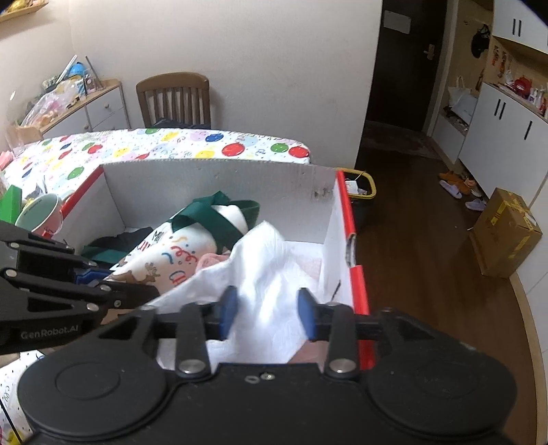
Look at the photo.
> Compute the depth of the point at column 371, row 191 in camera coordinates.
1.151 metres
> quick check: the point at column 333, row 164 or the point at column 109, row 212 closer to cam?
the point at column 109, row 212
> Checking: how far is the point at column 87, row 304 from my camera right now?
0.104 metres
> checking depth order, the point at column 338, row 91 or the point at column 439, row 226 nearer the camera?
the point at column 338, row 91
